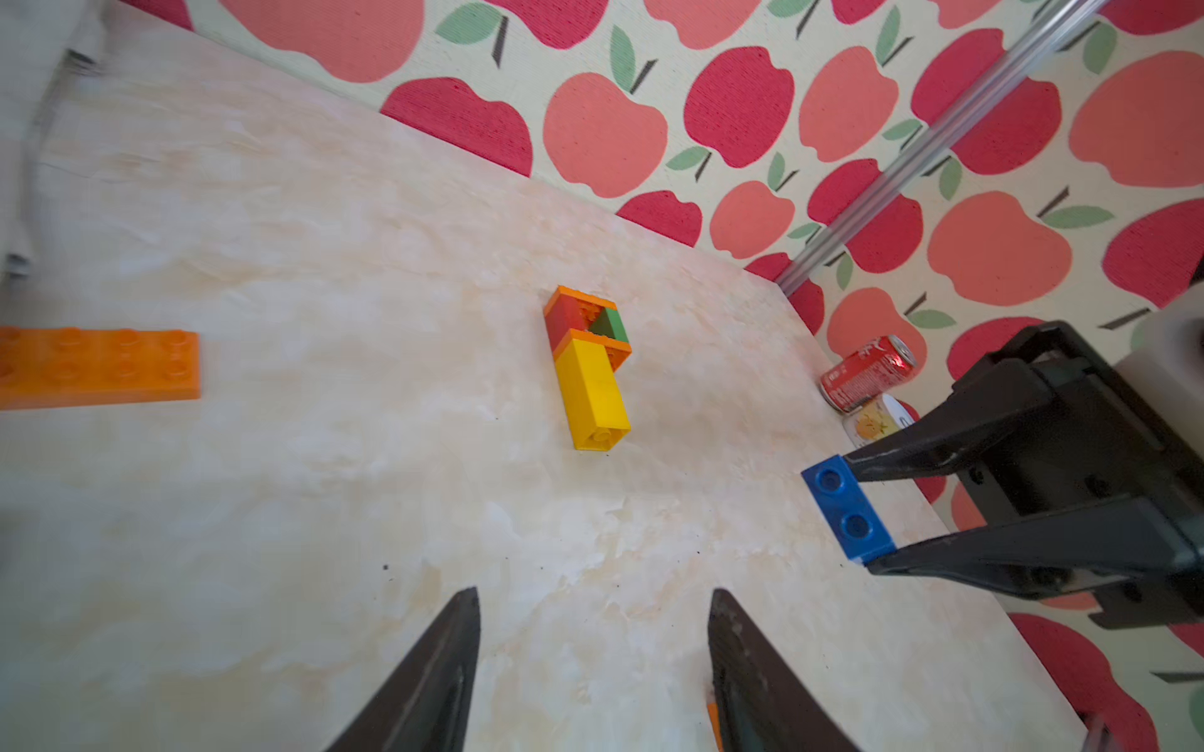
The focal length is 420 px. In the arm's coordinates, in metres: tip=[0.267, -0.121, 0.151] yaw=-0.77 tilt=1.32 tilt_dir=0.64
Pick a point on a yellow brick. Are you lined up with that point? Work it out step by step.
Yellow brick: at (596, 408)
Going straight down, the gripper lands at: (417, 713)
Error right in the image ≈ 0.069 m
Error up in the image ≈ 0.167 m
Image right, in the arm's axes = (cos(yaw), sin(yaw)) = (cos(-0.77), sin(-0.77)) = (0.718, -0.696)
Image up, in the arm's axes = (-sin(yaw), cos(yaw)) = (0.696, 0.718)
Move = error right × image right + error up × image up = 0.069 × (0.718, -0.696) + 0.167 × (0.696, 0.718) = (0.166, 0.072) m
New position = tip + move = (0.267, -0.121) + (0.166, 0.072) = (0.433, -0.049) m
Distance to move = √(0.166² + 0.072²) = 0.181 m
Lined up (within 0.02 m)? 0.181 ≥ 0.02, so no
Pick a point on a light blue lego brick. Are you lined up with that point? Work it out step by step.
Light blue lego brick: at (855, 523)
Going straight down, the gripper lands at: (417, 713)
Error right in the image ≈ 0.095 m
Error up in the image ≈ 0.037 m
Image right, in the arm's axes = (cos(yaw), sin(yaw)) = (cos(-0.77), sin(-0.77)) = (0.718, -0.696)
Image up, in the arm's axes = (-sin(yaw), cos(yaw)) = (0.696, 0.718)
Move = error right × image right + error up × image up = 0.095 × (0.718, -0.696) + 0.037 × (0.696, 0.718) = (0.094, -0.040) m
New position = tip + move = (0.267, -0.121) + (0.094, -0.040) = (0.361, -0.161) m
Distance to move = √(0.094² + (-0.040)²) = 0.102 m
Lined up (within 0.02 m)? 0.102 ≥ 0.02, so no
